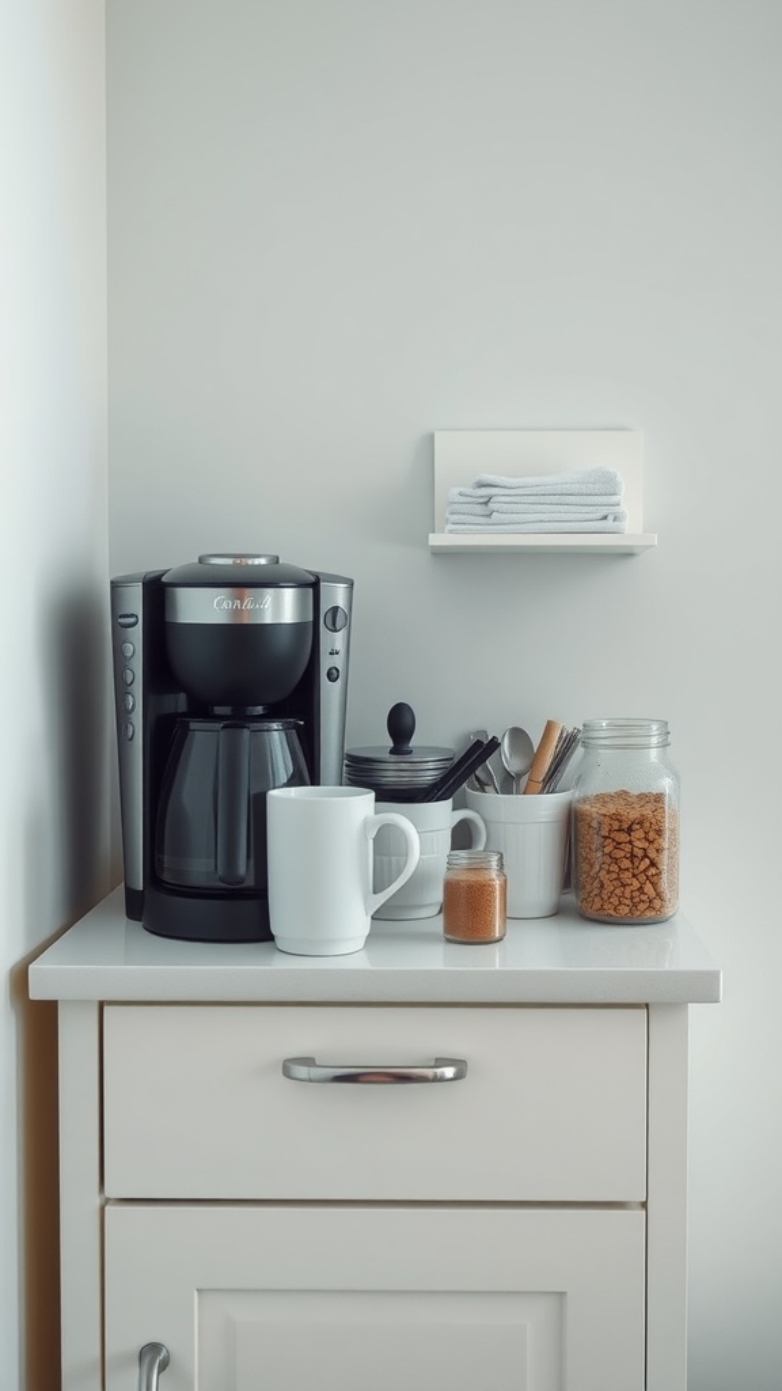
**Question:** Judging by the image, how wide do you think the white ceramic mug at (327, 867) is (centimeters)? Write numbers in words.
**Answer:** Eleven centimetres

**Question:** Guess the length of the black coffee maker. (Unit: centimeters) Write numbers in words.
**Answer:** Thirty-one centimetres

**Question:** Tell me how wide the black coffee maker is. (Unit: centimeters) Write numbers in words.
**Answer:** Nineteen centimetres

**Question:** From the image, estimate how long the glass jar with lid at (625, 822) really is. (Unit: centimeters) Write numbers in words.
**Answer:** Seventeen centimetres

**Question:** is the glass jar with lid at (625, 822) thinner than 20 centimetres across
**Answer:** Yes

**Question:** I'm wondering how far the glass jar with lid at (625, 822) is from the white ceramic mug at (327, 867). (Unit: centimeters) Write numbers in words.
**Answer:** Twenty-seven centimetres

